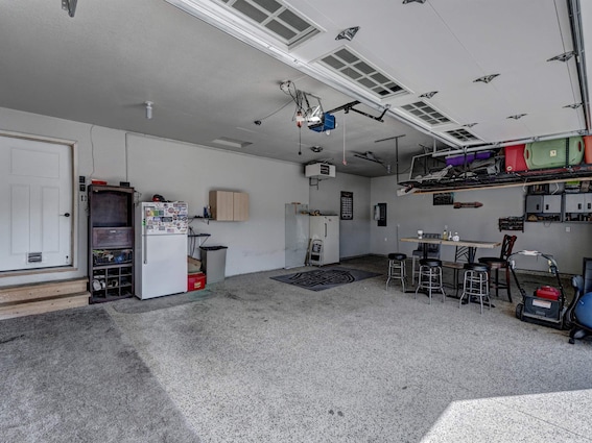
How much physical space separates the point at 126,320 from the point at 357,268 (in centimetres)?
561

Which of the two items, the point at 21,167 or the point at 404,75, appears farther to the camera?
the point at 21,167

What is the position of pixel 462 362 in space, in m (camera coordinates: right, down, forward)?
(1.64, 1.39, 2.84)

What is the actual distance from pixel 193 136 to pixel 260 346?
4210 millimetres

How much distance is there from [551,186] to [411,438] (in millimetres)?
7329

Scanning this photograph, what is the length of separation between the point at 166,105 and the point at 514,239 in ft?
20.6

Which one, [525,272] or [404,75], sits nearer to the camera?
[404,75]

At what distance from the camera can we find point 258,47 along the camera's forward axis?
227cm

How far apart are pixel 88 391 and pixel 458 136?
5.67 m

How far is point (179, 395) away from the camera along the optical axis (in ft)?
7.65

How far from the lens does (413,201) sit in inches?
364

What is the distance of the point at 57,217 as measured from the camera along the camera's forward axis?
16.1 ft

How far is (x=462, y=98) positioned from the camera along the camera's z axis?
3.13 metres

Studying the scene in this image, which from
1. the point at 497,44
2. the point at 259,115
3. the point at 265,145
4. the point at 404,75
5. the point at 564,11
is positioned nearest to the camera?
the point at 564,11

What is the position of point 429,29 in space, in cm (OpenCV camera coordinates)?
(92, -132, 198)

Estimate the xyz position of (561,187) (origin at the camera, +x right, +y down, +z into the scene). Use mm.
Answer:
(5989, -780, 6479)

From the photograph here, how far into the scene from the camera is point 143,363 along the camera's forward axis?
284 cm

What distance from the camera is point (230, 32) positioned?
2088 millimetres

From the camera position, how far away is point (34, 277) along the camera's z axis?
4.60 meters

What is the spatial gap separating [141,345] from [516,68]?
4.53 metres

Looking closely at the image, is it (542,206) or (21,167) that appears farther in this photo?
(542,206)

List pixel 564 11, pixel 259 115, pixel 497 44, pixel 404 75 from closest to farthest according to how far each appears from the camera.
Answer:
1. pixel 564 11
2. pixel 497 44
3. pixel 404 75
4. pixel 259 115

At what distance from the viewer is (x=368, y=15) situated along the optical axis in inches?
73.4
